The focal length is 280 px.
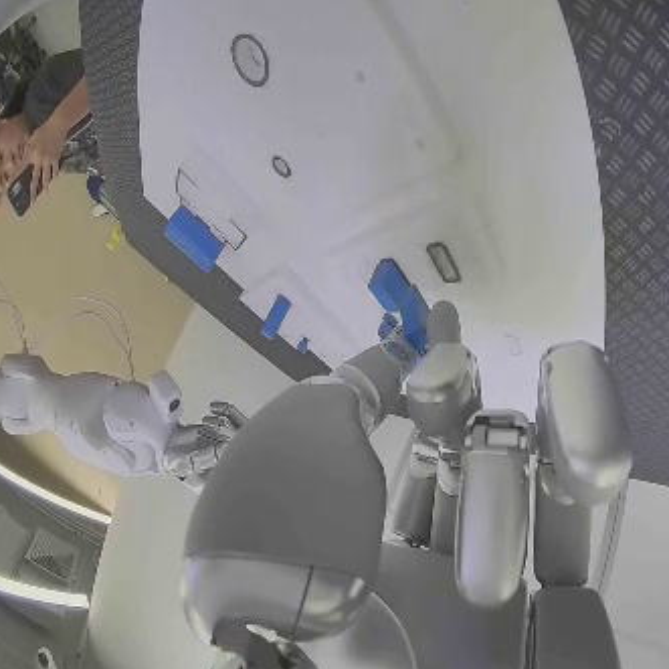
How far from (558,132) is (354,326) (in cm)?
21.1

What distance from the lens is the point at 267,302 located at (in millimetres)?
326

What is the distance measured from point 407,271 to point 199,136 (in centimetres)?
16.2

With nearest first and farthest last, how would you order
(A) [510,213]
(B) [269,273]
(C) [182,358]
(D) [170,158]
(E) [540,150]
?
(E) [540,150] → (A) [510,213] → (D) [170,158] → (B) [269,273] → (C) [182,358]

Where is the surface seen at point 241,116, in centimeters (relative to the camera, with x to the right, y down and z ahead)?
(-5.4, -9.7, 13.6)

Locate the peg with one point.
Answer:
(399,306)

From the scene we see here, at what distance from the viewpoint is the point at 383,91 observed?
0.093 m

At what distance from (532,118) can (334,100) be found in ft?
0.254

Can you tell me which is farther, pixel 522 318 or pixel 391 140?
pixel 522 318

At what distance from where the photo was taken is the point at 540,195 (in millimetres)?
88

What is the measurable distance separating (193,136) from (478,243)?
0.196 meters

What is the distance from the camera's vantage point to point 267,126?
0.133 metres

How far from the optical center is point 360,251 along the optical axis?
6.90 inches

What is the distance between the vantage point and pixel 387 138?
107 mm

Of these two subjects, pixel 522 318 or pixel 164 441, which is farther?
pixel 164 441

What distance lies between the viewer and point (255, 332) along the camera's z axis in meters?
0.567

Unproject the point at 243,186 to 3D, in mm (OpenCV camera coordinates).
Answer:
(-68, -87, 192)

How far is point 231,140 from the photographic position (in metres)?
0.157
